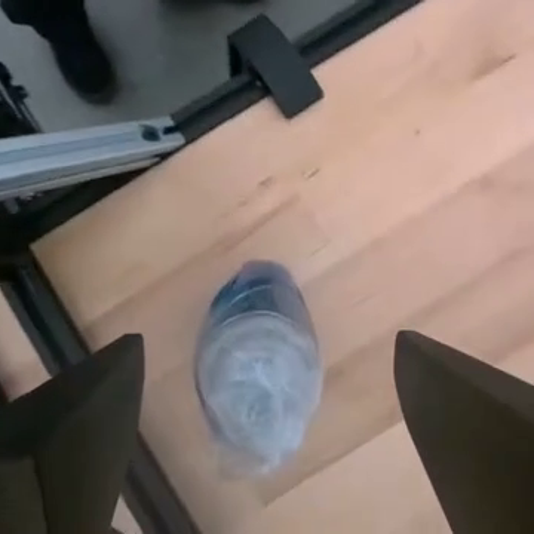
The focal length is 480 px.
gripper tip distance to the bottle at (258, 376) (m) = 0.006
